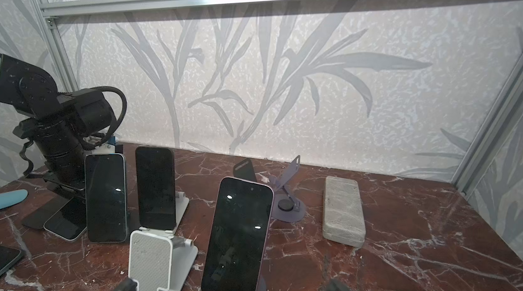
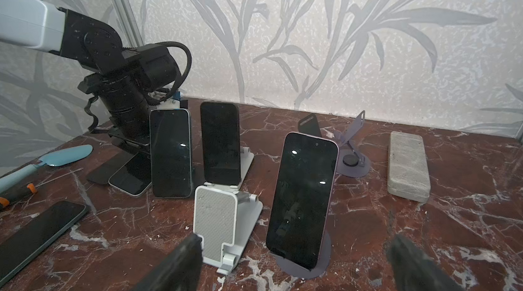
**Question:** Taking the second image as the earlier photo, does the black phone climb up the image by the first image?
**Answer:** No.

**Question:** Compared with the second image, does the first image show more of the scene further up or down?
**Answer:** Up.

